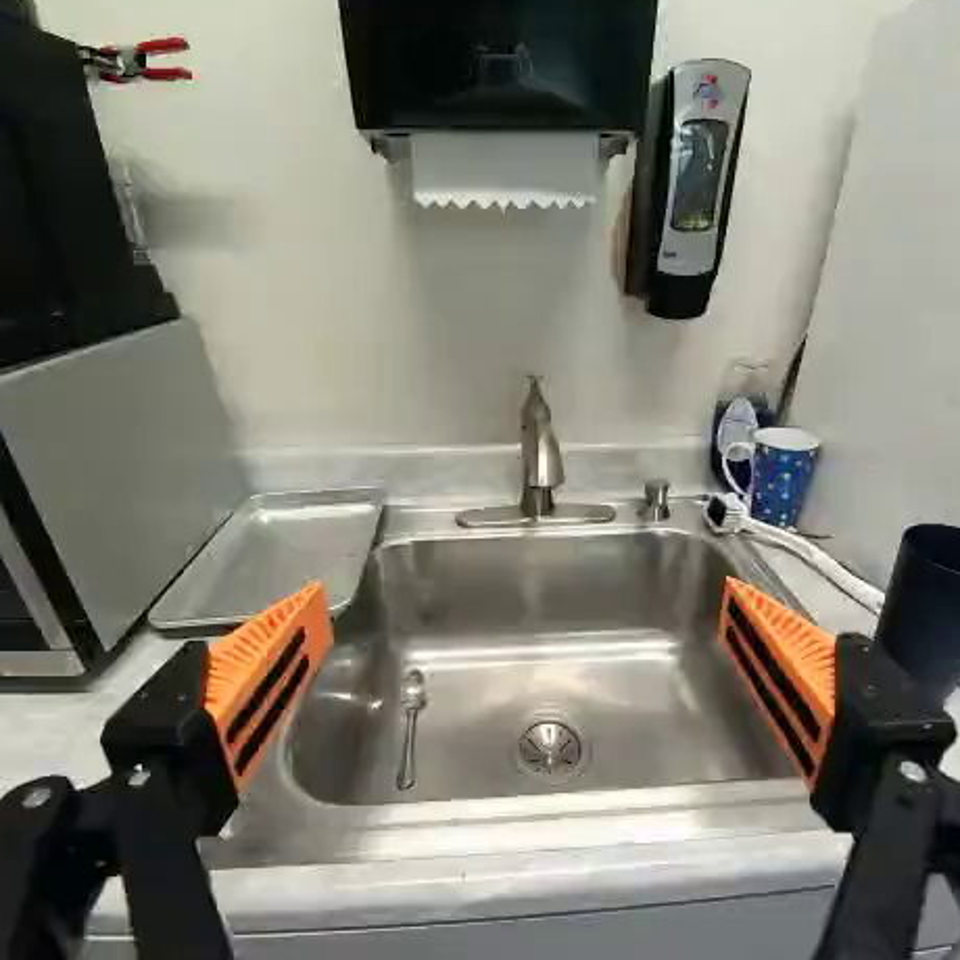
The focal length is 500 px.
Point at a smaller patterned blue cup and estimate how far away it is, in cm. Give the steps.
Location: (781, 453)
Edge pixels: (752, 513), (781, 428)
Size in pixels = sqrt((781 - 752)^2 + (513 - 428)^2) = 90 px
Real size ≈ 13.7 cm
Depth = focal length * real size / size in pixels = 500 * 13.7 / 90 = 76.1 cm
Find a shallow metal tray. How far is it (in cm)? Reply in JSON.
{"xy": [284, 541], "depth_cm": 76.3}
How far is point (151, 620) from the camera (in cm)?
57.7
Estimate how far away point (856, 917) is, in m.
0.079
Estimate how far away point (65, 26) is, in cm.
58.9
